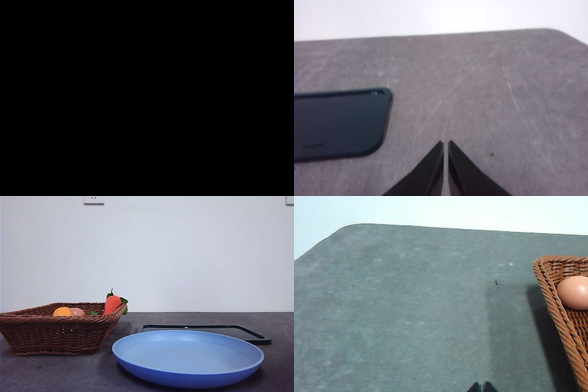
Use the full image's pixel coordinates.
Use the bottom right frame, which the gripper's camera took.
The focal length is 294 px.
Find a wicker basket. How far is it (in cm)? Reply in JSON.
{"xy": [576, 357], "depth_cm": 23.1}
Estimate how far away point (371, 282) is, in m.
0.459
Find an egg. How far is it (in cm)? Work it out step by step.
Location: (581, 293)
Endpoints: (580, 276), (580, 309)
Apparent size = 309 − 276 = 33 px
Actual size ≈ 4.4 cm
Depth = focal length × actual size / apparent size = 294 × 4.4 / 33 = 39.2 cm
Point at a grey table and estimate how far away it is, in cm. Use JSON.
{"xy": [387, 345], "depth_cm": 33.3}
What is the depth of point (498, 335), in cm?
36.0
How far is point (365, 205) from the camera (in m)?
0.678
